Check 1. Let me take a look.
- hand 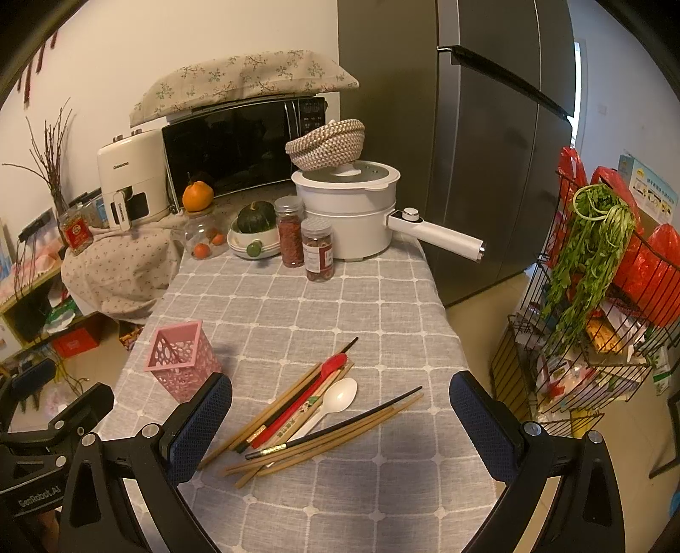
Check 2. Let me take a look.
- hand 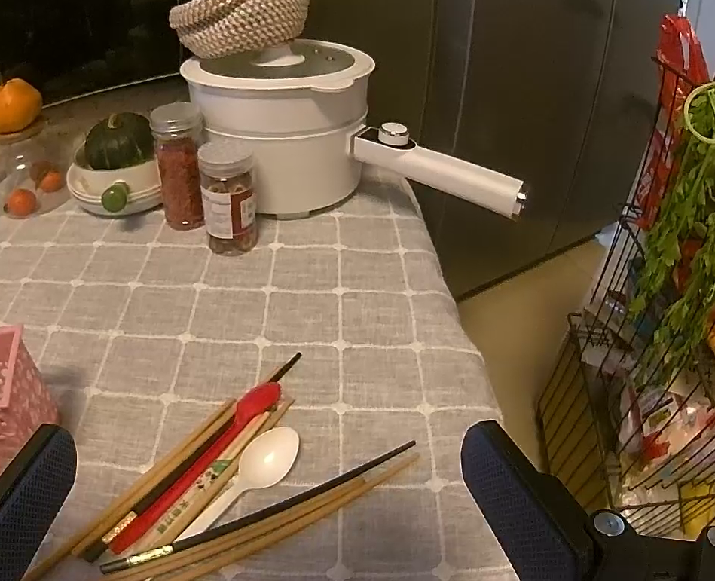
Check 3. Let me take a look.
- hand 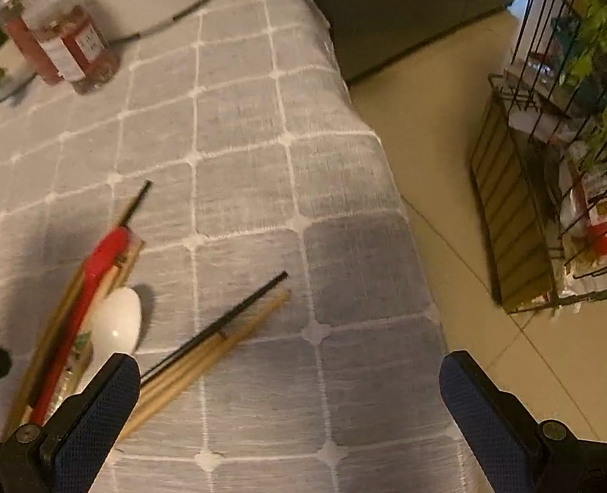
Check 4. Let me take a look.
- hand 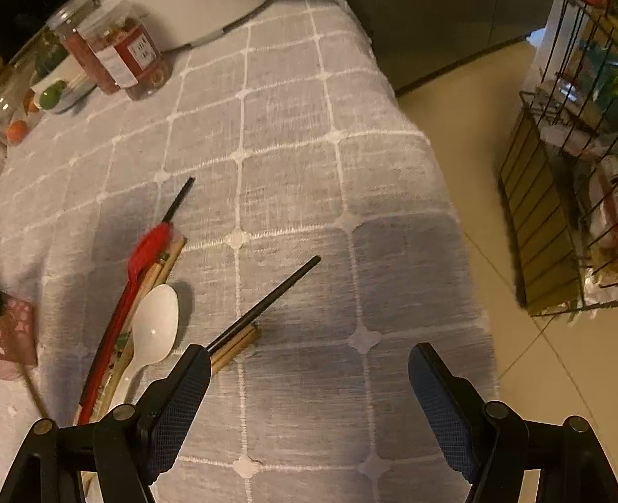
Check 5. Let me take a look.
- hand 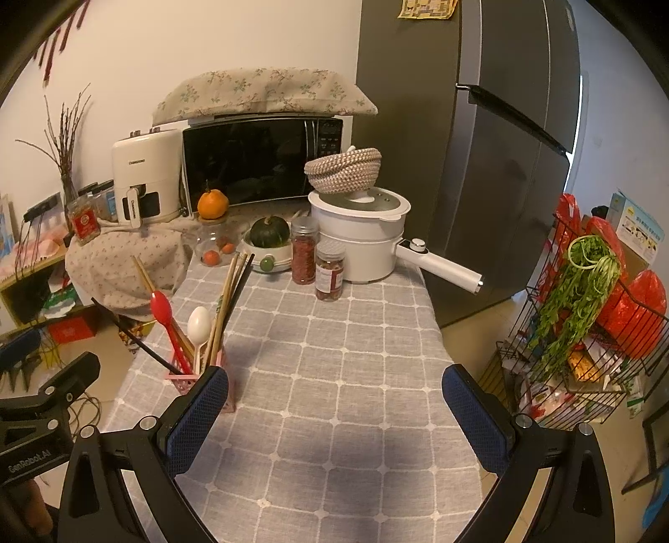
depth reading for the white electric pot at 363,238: 51.3 centimetres
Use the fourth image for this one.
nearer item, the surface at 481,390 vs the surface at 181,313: The surface at 481,390
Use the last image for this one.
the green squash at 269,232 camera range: 58.4 centimetres
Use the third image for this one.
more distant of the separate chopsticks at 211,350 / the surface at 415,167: The surface at 415,167
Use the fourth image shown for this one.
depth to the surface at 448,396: 7.6 centimetres
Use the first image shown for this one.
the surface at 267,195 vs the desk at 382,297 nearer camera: The desk at 382,297
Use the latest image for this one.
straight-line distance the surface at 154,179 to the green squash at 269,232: 40.7 centimetres
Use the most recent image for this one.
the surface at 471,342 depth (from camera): 88.8 centimetres
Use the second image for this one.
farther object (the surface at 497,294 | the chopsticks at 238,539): The surface at 497,294
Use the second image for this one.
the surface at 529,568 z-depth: 7.5 centimetres
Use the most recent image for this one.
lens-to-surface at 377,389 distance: 38.5 centimetres
